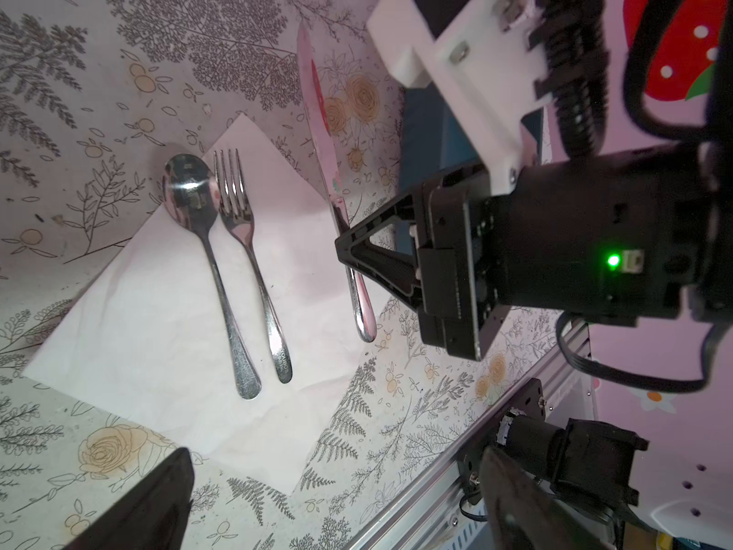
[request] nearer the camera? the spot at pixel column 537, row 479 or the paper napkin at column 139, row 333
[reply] The paper napkin at column 139, row 333.
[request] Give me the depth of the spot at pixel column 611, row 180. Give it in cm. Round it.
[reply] ~11 cm.
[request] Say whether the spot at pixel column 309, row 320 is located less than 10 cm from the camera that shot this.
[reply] No.
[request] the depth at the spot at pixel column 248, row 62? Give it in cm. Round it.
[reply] ~23 cm.
